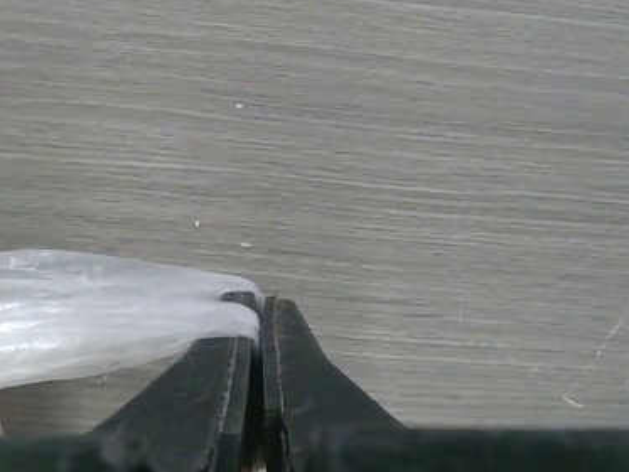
How far back from the lens is the surface at <274, 169>? Reply in plain English.
Answer: Seen from the camera, the surface at <274, 169> lies at a depth of 310 mm.
Is the surface at <223, 172> out past 100 mm from the camera? (Y/N)
Answer: Y
Please estimate how far the surface at <597, 88> lies from the surface at <223, 145>. Reply in plain English.
Answer: The actual distance between the surface at <597, 88> and the surface at <223, 145> is close to 180 mm.
